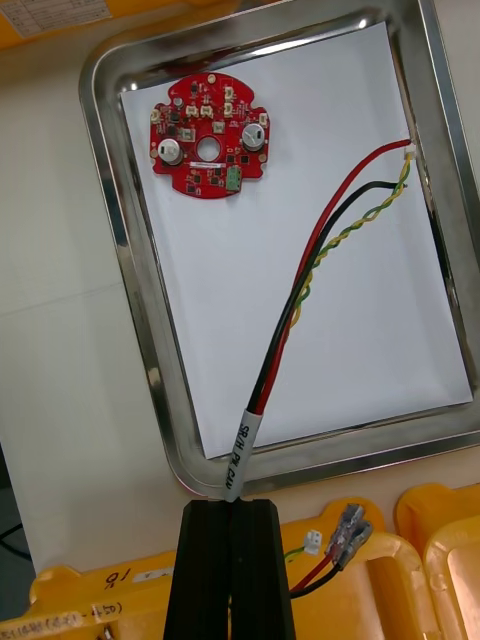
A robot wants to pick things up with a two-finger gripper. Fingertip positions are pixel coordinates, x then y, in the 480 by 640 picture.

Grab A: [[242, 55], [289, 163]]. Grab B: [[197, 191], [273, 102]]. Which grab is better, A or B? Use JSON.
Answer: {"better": "B", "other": "slips"}

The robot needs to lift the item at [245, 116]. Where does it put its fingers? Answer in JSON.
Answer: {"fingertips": [[163, 176], [190, 70]]}

